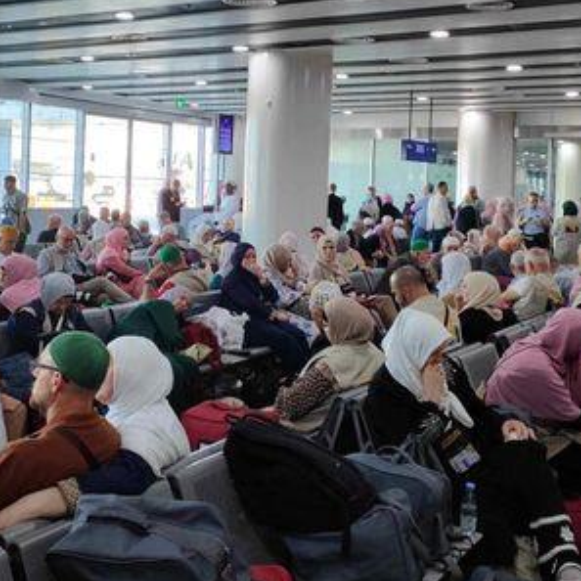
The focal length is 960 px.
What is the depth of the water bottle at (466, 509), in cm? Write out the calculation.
Endpoints: (471, 482), (467, 536)
Real size ≈ 24.1 cm
Size in pixels = √((471 − 467)² + (536 − 482)²) = 54 px
Distance from the camera = focal length × real size / size in pixels = 960 × 24.1 / 54 = 428.4 cm
